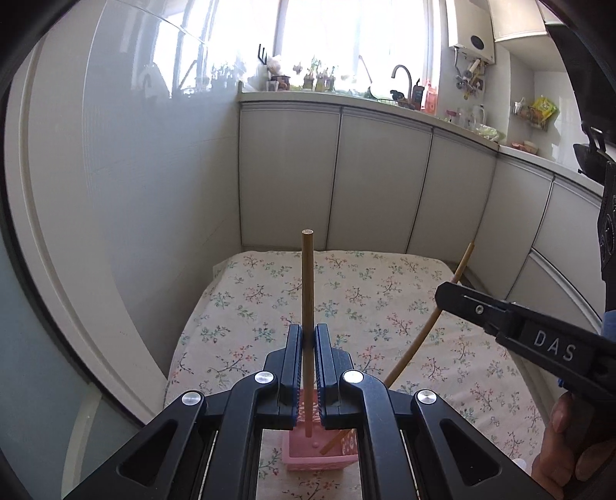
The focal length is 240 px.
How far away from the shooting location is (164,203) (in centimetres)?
42.2

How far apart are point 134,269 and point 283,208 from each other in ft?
2.411

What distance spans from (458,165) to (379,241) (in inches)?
21.32

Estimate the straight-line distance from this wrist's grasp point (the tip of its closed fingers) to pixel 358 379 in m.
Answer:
0.057

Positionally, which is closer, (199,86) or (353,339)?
(353,339)

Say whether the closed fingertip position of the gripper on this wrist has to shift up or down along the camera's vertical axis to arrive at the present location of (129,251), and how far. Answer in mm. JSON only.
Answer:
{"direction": "up", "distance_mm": 68}

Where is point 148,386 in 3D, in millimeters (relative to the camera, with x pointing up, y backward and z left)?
(-137, -207, 190)

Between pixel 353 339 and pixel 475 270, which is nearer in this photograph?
pixel 353 339

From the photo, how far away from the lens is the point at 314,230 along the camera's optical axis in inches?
41.33

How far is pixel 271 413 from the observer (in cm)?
6.5

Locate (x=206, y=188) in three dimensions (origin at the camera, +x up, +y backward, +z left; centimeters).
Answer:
(24.2, -62.7, 30.5)

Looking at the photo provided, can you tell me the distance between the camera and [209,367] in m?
0.299

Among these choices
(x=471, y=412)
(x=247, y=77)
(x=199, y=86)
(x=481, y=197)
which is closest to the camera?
(x=471, y=412)

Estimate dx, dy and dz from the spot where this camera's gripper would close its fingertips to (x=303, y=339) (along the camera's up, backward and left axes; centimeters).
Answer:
(0.0, 1.3, 0.2)

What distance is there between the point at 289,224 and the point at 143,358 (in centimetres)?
88.9

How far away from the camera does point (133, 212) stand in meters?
0.320

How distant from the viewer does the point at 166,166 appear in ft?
1.312

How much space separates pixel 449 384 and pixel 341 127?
90.1 cm

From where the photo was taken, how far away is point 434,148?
2.691ft

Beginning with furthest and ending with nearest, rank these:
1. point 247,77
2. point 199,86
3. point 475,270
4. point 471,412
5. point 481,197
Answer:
point 475,270 > point 481,197 > point 247,77 > point 199,86 > point 471,412

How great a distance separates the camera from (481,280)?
3.268 feet

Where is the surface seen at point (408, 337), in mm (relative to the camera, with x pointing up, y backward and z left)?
(-122, -391, -180)

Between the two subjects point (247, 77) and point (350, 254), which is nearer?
point (350, 254)

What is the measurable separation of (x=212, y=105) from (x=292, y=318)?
25.06 inches

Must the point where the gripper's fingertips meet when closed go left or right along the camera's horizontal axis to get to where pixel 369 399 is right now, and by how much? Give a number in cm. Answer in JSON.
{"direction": "right", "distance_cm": 1.9}

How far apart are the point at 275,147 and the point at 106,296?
34.19 inches

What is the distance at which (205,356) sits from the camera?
310 millimetres
